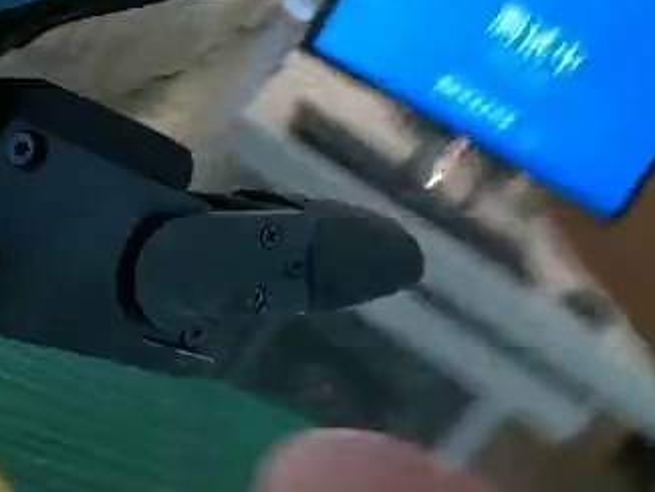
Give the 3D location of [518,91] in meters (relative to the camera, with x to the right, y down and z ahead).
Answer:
(0.257, -0.207, 1.046)

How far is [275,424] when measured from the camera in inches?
20.58

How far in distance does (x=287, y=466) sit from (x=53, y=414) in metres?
0.160

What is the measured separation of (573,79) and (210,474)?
31.79 inches

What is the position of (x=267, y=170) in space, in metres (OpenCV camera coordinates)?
(-0.070, -0.088, 0.915)

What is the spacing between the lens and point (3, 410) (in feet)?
1.225

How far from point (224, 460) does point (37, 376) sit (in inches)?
4.50

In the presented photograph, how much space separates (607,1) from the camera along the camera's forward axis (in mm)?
1023

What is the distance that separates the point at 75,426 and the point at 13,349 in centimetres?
5.4

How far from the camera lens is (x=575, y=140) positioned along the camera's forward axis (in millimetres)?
1074

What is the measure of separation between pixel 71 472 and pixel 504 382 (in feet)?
2.585

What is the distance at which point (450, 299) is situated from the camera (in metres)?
1.043

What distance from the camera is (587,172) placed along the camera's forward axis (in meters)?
1.090

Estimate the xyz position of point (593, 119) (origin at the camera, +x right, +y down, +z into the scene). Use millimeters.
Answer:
(365, -173, 1068)

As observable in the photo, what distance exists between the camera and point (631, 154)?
1.090 metres

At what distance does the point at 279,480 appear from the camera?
0.278m

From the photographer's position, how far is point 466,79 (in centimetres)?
103.3
